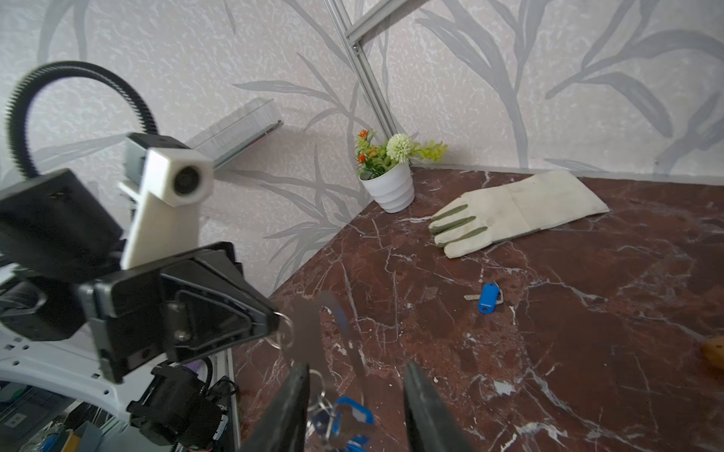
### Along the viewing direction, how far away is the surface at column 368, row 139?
65.0cm

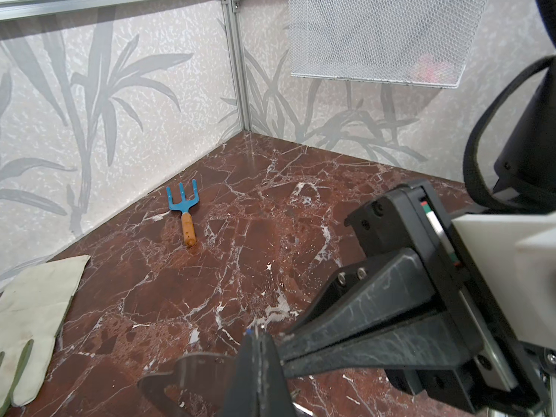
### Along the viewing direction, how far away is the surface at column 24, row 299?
40.5cm

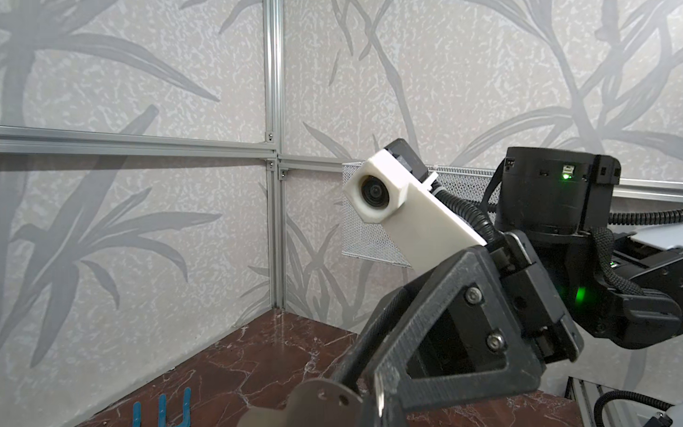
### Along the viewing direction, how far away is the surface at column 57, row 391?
52.2cm

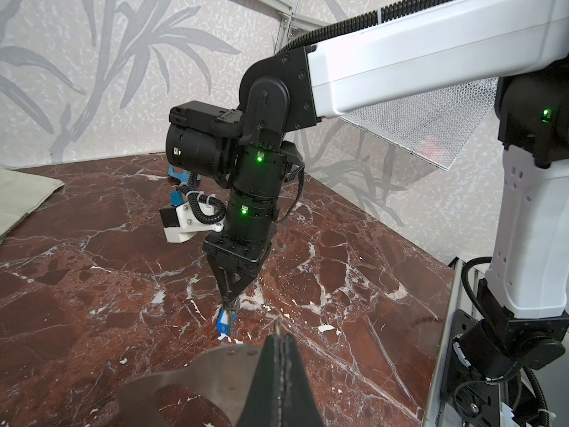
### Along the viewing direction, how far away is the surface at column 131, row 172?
51.6cm

